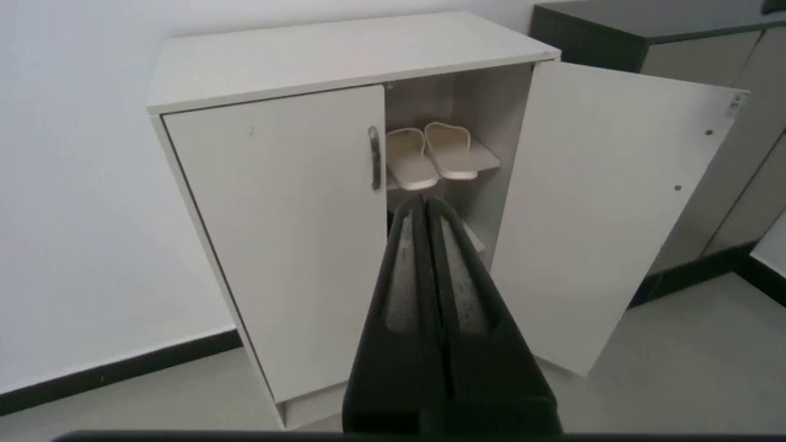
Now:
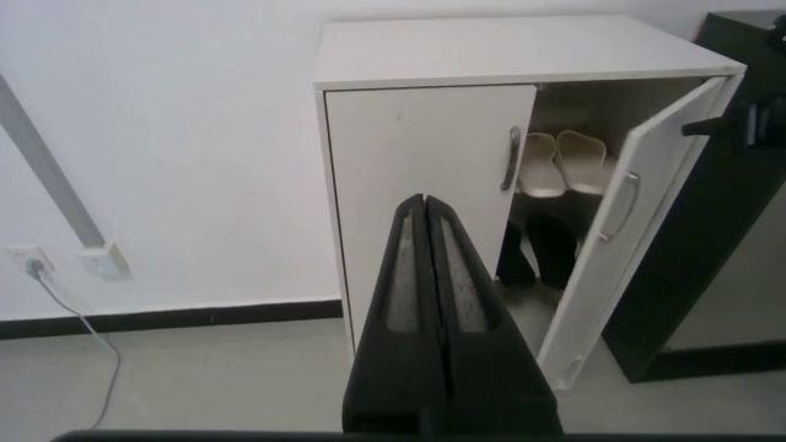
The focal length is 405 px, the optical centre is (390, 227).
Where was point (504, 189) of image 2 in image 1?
[375, 188]
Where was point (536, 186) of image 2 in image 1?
[410, 179]
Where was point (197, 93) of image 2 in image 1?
[25, 131]
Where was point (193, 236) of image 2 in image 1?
[58, 291]
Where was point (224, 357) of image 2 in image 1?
[124, 417]
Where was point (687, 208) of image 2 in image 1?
hidden
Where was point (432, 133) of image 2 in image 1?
[290, 143]
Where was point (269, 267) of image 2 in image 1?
[160, 307]
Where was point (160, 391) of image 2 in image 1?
out of view
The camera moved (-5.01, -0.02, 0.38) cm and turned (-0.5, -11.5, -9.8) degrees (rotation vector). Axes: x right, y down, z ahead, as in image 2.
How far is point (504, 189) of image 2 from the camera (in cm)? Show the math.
In image 1: (375, 188)
Lens distortion: small
With the camera's turn undone = (375, 188) rotated by (0.5, 11.5, 9.8) degrees = (464, 189)
Parallax in x = 464 - 504 = -40 px
Pixels from centre = 464 - 390 = 74 px
Depth = (focal length * move right - pixels from centre * move ahead) / parallax = (405 * (-5.01) - 74 * 0.38) / (-40) = (-2029.05 - 28.12) / (-40) = -2057.17 / (-40) = 51.4 cm
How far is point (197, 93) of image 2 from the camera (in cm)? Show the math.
In image 1: (25, 131)
Lens distortion: small
With the camera's turn undone = (25, 131) rotated by (0.5, 11.5, 9.8) degrees = (168, 94)
Parallax in x = 168 - 197 = -29 px
Pixels from centre = 168 - 390 = -222 px
Depth = (focal length * move right - pixels from centre * move ahead) / parallax = (405 * (-5.01) - (-222) * 0.38) / (-29) = (-2029.05 - (-84.36)) / (-29) = -1944.69 / (-29) = 67.1 cm
